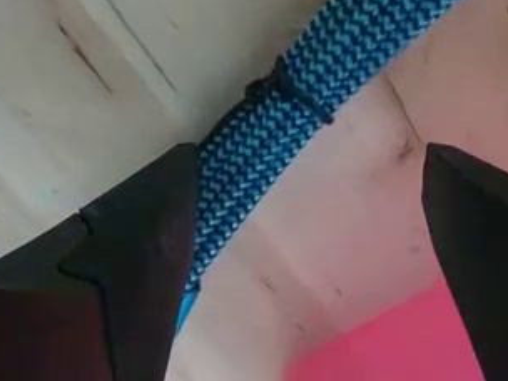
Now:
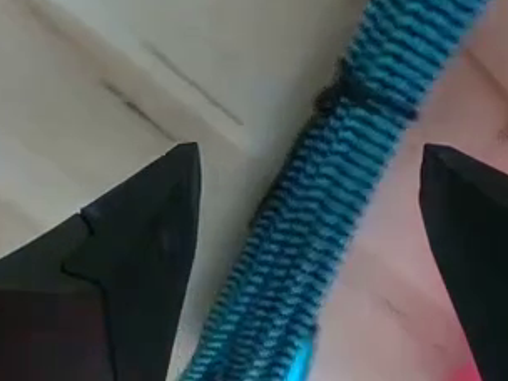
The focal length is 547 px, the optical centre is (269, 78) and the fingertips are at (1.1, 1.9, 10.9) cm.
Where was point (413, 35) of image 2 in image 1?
[346, 52]
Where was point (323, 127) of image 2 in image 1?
[250, 112]
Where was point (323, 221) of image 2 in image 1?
[228, 193]
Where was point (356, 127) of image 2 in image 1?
[279, 119]
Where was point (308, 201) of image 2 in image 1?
[220, 173]
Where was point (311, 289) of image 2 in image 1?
[204, 251]
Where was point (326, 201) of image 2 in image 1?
[236, 176]
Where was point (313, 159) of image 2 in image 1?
[234, 138]
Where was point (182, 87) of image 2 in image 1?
[130, 45]
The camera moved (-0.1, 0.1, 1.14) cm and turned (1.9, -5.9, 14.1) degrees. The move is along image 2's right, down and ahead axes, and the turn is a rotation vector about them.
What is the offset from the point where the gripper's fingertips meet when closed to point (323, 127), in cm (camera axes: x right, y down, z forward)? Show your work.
Same point in image 1: (250, 112)
Lens distortion: small
With the camera's turn undone = (250, 112) rotated by (-1.9, 5.9, -14.1) degrees = (317, 127)
Parallax in x = 317 - 323 = -6 px, too small to triangulate
Depth by eye ~ 9.8 cm
Right of the camera = (x - centre x) * depth / focal length = (323 - 269) * 9.8 / 547 = 1.0 cm
Down from the camera = (y - centre y) * depth / focal length = (127 - 78) * 9.8 / 547 = 0.9 cm
From the fingertips = (right, down, depth) - fingertips = (1.0, 0.9, 9.8) - (1.1, 1.9, 10.9) = (-0.1, -1.0, -1.1) cm
Would the fingertips close on that exact spot? maybe
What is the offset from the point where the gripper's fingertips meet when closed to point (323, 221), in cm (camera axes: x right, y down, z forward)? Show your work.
Same point in image 1: (228, 193)
Lens distortion: small
With the camera's turn undone = (228, 193) rotated by (-1.9, 5.9, -14.1) degrees = (315, 212)
Parallax in y = 212 - 221 = -9 px, too small to triangulate
Depth by eye ~ 10.0 cm
Right of the camera = (x - centre x) * depth / focal length = (323 - 269) * 10.0 / 547 = 1.0 cm
Down from the camera = (y - centre y) * depth / focal length = (221 - 78) * 10.0 / 547 = 2.6 cm
From the fingertips = (right, down, depth) - fingertips = (1.0, 2.6, 10.0) - (1.1, 1.9, 10.9) = (-0.1, 0.7, -0.9) cm
Would the fingertips close on that exact spot? yes
